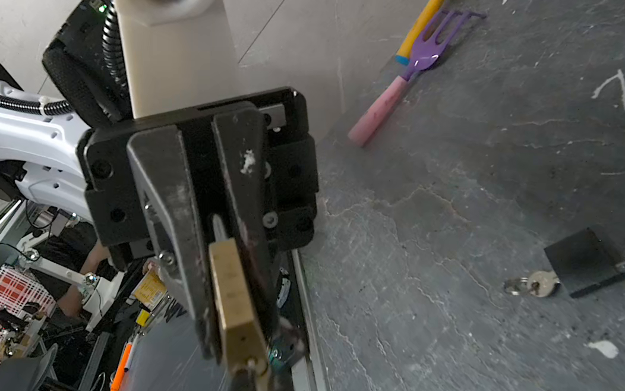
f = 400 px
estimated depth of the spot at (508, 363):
27.8 cm
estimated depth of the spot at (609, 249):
26.9 cm
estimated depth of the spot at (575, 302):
26.9 cm
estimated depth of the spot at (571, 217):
29.6 cm
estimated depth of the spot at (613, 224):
27.5 cm
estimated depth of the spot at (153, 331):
81.9 cm
